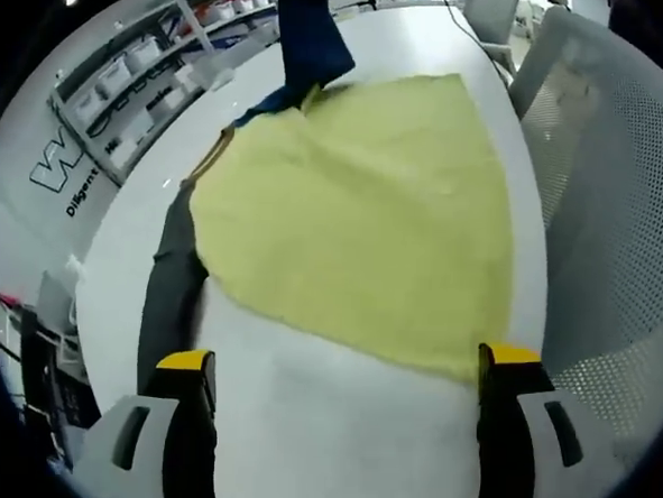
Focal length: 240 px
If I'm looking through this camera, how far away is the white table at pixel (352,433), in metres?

0.110 m

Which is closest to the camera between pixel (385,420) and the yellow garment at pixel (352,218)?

Pixel (385,420)

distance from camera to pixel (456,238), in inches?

5.8 in

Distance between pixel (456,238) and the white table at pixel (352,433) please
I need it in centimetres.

14.3 cm

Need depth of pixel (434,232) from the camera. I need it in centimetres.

15.4 cm

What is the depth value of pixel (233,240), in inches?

8.6 in

